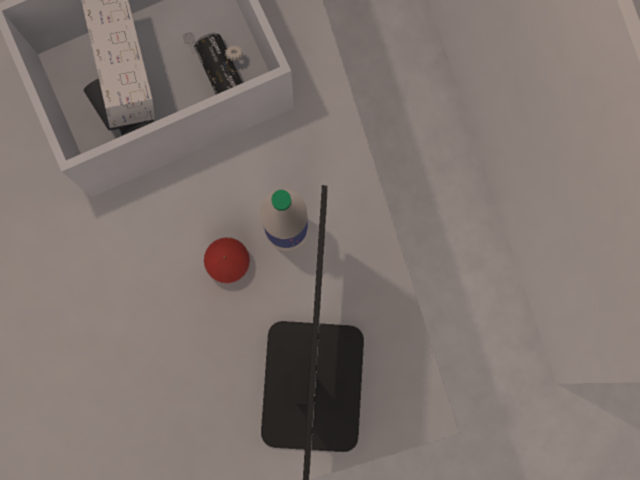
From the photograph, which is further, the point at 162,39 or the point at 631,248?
the point at 162,39

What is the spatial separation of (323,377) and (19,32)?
0.795 meters

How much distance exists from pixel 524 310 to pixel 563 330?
0.243m

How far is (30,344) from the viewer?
178.1 centimetres

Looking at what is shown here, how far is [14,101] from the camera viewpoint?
6.051 ft

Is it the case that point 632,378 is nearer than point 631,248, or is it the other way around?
point 631,248

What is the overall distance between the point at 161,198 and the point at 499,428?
1.079 m

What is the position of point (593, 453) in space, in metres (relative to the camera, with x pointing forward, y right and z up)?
(2.421, 0.656, -0.512)

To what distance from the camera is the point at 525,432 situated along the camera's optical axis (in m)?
2.427

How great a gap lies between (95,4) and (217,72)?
0.801 feet

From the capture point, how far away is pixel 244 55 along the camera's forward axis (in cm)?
185.6

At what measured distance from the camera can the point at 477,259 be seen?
8.160 ft

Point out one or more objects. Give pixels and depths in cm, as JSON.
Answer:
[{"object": "box", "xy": [118, 61], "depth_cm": 164.1}, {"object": "bottle", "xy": [284, 219], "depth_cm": 158.2}]

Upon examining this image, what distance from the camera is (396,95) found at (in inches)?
100.26

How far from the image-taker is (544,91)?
6.113 feet

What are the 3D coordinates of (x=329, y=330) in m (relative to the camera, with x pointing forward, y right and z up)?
(1.777, 0.017, -0.159)

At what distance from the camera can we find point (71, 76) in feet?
6.065

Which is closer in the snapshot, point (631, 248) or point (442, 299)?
point (631, 248)
